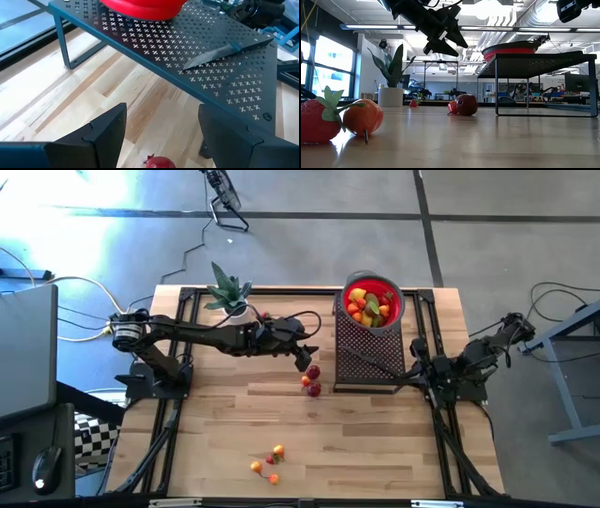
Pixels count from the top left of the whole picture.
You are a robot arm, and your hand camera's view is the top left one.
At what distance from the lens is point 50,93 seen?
0.28 metres

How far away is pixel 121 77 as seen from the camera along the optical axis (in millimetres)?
334

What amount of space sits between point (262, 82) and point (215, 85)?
0.08 m

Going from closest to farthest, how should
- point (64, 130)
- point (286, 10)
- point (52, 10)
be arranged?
point (52, 10), point (64, 130), point (286, 10)

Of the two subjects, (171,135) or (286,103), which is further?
(286,103)

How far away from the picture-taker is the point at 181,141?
0.917 ft

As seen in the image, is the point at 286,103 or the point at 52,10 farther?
the point at 286,103

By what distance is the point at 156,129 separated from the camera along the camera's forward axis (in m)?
0.28

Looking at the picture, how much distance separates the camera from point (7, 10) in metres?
1.53

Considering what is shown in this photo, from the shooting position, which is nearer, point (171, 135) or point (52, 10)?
point (52, 10)

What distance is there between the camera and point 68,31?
37.5 centimetres

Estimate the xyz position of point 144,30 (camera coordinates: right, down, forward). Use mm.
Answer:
(-7, -75, 221)

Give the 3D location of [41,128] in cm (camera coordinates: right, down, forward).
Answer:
(-16.7, 6.9, 24.1)

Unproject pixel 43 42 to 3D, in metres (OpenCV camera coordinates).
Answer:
(-0.225, -0.089, 0.332)

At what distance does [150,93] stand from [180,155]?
0.13 meters

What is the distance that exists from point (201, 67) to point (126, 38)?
102mm

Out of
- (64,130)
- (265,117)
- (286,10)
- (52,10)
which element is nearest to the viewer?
(265,117)

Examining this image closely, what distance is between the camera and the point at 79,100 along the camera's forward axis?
0.28m

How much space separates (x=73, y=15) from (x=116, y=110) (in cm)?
17.6

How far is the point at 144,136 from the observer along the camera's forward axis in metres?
0.27

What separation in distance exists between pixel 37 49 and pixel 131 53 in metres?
0.25

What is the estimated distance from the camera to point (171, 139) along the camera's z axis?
0.909ft

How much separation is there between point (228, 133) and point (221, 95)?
0.392 ft
